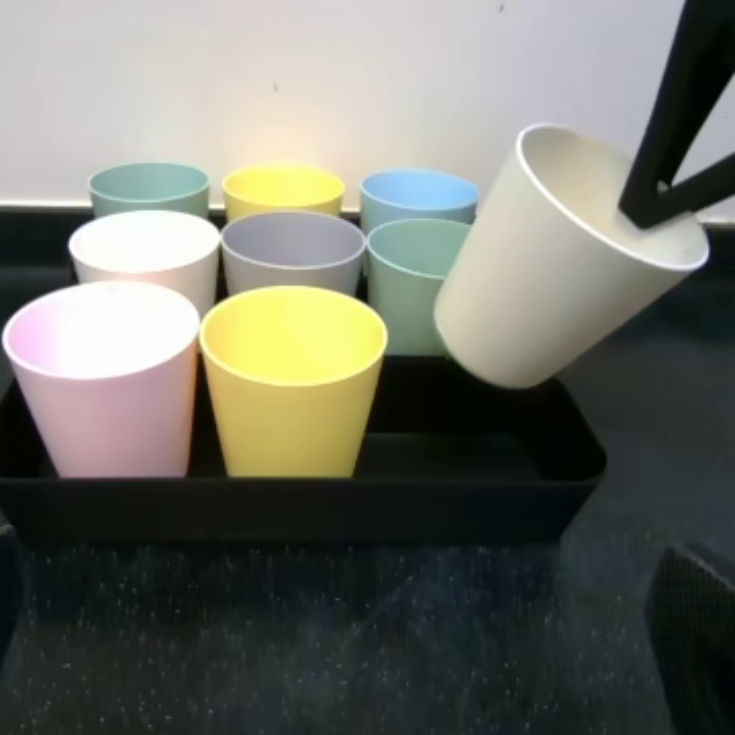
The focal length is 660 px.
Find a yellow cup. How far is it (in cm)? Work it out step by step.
Location: (295, 337)
Edge pixels: (293, 286), (293, 474)
Size in pixels = 474 - 286 = 188 px
Real size ≈ 8.2 cm
Distance = focal length · real size / size in pixels = 660 · 8.2 / 188 = 28.8 cm
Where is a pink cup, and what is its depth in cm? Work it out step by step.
Location: (99, 339)
Edge pixels: (101, 282), (101, 476)
Size in pixels = 476 - 282 = 194 px
Real size ≈ 8.2 cm
Distance = focal length · real size / size in pixels = 660 · 8.2 / 194 = 27.9 cm
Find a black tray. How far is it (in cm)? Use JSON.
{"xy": [452, 486], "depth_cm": 25.9}
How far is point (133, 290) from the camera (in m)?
0.283
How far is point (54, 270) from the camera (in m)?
0.475
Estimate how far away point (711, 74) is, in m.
0.209
